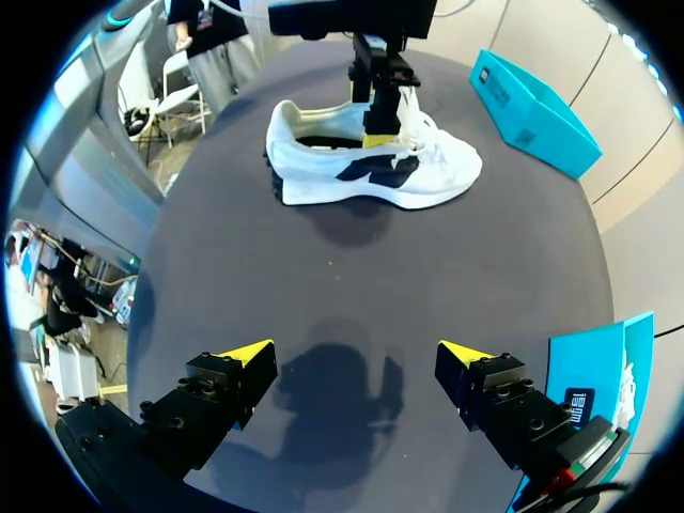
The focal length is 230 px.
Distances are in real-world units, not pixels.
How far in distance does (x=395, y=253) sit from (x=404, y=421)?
19.6cm

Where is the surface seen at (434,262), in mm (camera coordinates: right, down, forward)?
(94, -1, 262)

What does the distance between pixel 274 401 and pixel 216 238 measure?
0.214 meters

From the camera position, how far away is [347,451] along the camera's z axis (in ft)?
0.602

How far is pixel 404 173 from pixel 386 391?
0.242 metres

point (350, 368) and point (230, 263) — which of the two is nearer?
point (350, 368)

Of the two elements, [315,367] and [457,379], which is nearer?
[457,379]

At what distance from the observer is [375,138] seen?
196mm

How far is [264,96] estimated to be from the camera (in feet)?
1.216

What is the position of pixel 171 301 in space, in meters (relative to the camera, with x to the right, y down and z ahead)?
(-0.248, 0.052, 0.222)

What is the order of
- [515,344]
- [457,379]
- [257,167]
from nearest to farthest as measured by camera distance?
1. [457,379]
2. [515,344]
3. [257,167]

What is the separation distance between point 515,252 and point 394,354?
23.4 centimetres

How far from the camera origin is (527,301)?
0.829ft

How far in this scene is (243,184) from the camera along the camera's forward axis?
0.936 ft

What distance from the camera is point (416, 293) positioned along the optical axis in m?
0.248

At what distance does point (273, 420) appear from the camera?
0.624ft

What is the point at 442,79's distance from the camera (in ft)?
1.500

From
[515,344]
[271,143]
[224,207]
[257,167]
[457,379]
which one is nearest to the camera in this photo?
[457,379]

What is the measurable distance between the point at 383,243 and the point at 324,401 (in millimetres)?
192

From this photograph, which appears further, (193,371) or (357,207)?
(357,207)

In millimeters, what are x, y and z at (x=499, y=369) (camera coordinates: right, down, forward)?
(54, 40, 65)

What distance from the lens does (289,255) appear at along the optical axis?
0.254m

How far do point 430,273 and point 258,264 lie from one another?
204 mm
